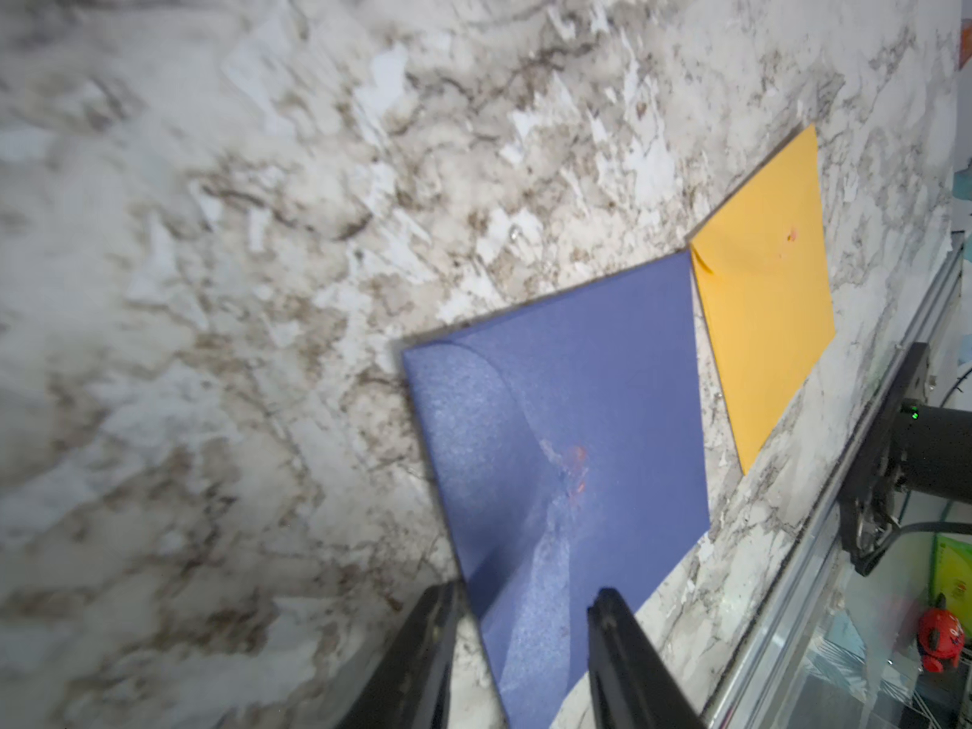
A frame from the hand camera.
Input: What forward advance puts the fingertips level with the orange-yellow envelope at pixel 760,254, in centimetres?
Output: About 11.3 centimetres
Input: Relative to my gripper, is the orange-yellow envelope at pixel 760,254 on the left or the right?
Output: Right
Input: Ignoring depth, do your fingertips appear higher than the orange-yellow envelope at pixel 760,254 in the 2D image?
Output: No
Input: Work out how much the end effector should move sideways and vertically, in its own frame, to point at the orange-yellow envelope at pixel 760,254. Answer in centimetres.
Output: 10.4 centimetres right, 5.1 centimetres up
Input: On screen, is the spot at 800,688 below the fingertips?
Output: Yes
